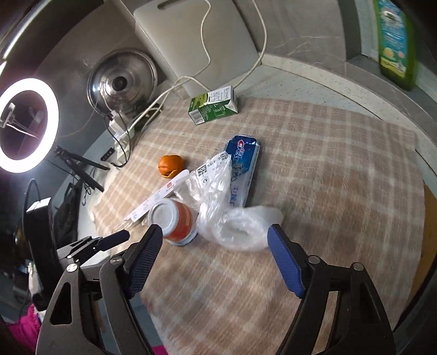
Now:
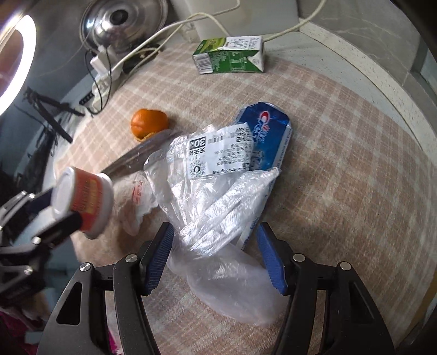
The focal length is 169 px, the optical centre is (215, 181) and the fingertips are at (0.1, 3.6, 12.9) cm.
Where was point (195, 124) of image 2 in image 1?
[201, 159]
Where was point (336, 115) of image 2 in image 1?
[291, 125]
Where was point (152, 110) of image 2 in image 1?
[171, 155]
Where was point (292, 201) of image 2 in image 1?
[268, 187]
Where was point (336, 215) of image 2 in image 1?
[297, 186]
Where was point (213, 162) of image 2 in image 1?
[213, 174]
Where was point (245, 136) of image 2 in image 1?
[226, 156]
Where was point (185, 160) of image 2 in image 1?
[197, 180]
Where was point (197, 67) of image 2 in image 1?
[193, 120]
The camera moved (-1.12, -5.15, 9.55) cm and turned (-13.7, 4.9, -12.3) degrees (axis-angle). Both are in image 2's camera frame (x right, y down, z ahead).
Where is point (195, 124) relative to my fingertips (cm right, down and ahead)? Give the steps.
In image 1: (201, 159)
Lens distortion: too large to triangulate
Depth by eye ≈ 19.8 cm
Right of the camera ≈ -2.5 cm
Down from the camera ≈ -7.1 cm
Offset = (right, down, depth) − fingertips = (-2.5, -7.1, 19.8) − (0.1, 3.6, 12.9) = (-2.6, -10.7, 6.9) cm
Between the fingers? no
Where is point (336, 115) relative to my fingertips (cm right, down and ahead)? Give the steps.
In image 1: (291, 125)
Lens distortion: too large to triangulate
Depth by eye ≈ 15.8 cm
Right of the camera ≈ 15.1 cm
Down from the camera ≈ -8.3 cm
Offset = (right, down, depth) − fingertips = (15.1, -8.3, 15.8) − (0.1, 3.6, 12.9) = (15.0, -11.9, 2.9) cm
Between the fingers? no
